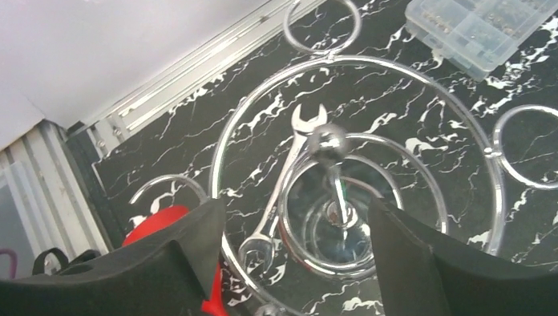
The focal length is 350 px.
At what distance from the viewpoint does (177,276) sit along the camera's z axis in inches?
3.67

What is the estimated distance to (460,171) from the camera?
1.293 feet

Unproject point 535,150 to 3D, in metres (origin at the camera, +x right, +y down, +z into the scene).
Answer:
(0.298, -0.009, 0.384)

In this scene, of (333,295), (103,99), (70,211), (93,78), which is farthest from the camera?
(103,99)

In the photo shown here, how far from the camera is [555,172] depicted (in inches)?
14.62

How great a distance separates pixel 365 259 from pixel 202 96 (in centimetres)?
31.2

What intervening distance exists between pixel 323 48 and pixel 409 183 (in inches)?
8.80

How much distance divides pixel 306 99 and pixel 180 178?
0.20 m

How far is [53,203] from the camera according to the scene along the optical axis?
1.637 feet

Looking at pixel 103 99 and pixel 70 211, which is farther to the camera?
pixel 103 99

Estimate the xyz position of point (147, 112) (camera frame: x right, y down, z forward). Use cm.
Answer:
(-19.1, -6.6, 52.0)

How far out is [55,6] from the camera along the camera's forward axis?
16.72 inches

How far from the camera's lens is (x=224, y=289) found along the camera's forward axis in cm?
40.5

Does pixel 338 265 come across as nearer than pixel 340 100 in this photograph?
Yes

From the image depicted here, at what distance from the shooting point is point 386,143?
42.4 cm

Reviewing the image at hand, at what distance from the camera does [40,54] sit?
1.502 feet

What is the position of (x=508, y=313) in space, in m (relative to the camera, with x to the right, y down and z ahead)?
(0.035, 0.024, 0.050)

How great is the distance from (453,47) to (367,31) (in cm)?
12.2

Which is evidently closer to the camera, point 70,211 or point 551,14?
point 551,14

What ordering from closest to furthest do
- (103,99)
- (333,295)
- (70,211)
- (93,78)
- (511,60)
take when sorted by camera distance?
(333,295), (511,60), (70,211), (93,78), (103,99)

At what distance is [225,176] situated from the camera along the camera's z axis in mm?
454

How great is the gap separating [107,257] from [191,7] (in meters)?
0.51

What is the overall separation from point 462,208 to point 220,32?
453mm
